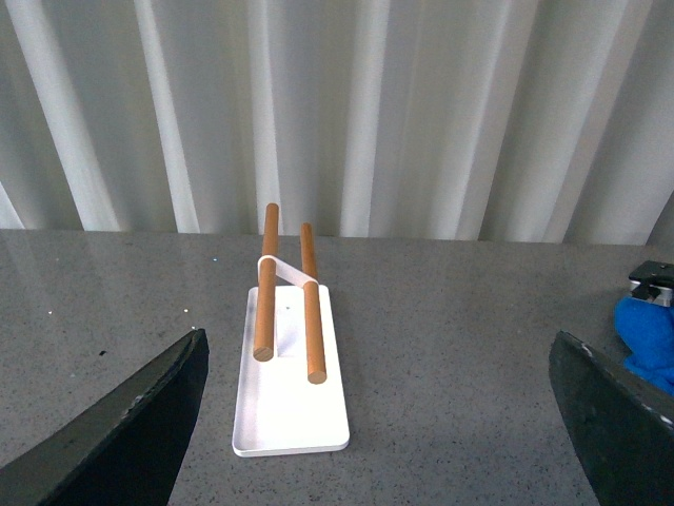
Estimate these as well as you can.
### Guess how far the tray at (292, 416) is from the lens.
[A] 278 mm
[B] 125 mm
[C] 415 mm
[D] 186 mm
C

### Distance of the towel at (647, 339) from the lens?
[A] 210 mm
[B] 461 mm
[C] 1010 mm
B

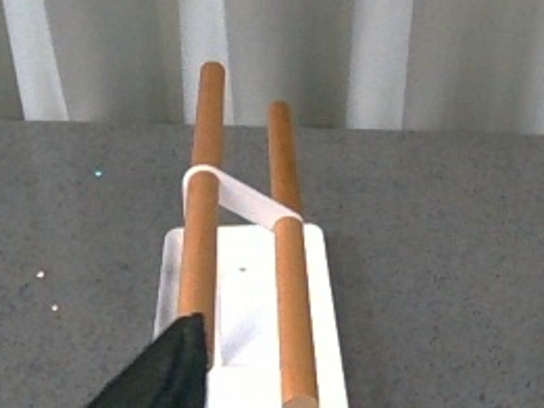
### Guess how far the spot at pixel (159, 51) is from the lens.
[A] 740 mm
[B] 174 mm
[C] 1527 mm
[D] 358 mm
A

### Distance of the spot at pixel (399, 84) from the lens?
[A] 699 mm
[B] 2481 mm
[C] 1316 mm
A

